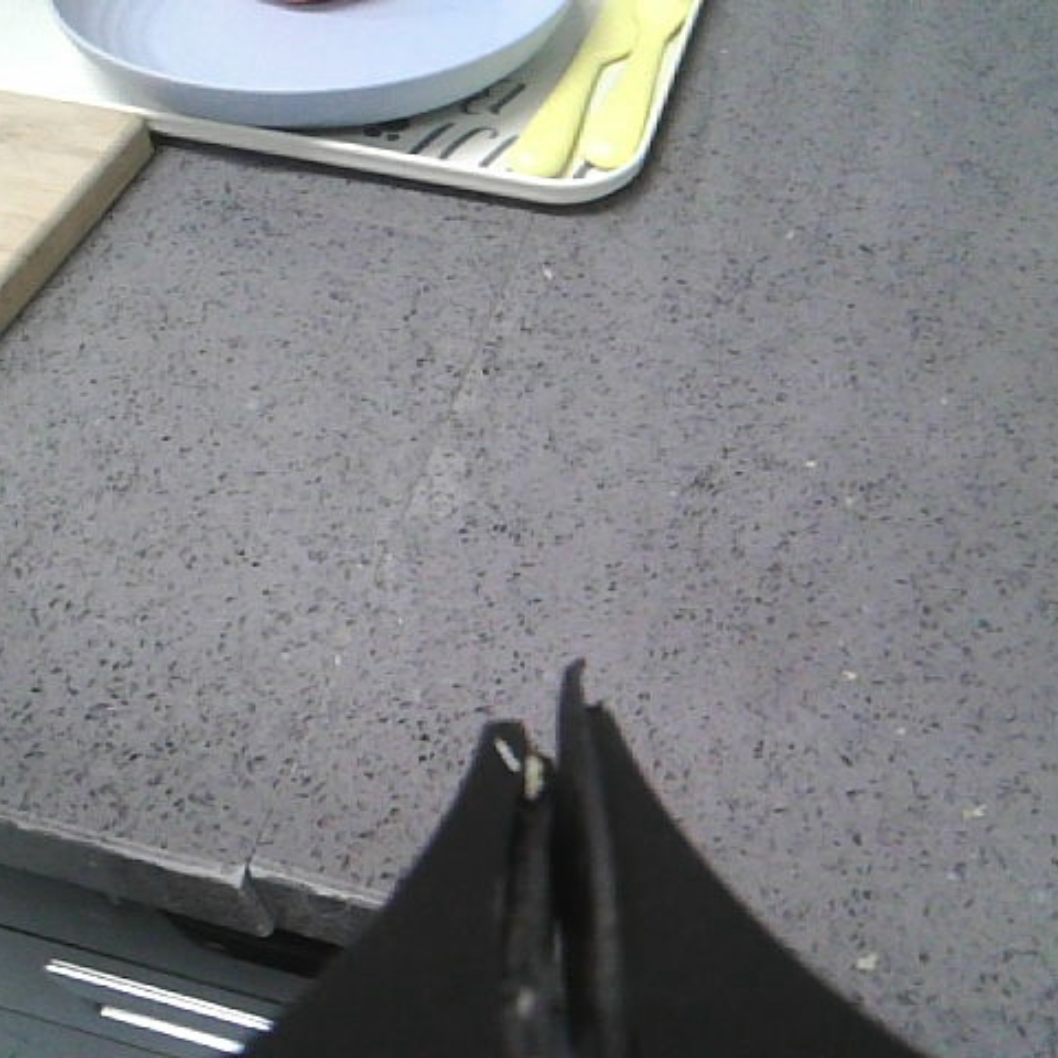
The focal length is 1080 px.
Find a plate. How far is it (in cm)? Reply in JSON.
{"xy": [270, 65], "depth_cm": 46.7}
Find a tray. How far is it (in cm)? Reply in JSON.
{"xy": [12, 45], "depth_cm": 47.8}
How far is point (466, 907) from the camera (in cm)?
7.8
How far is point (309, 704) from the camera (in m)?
0.277
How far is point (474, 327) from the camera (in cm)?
36.9
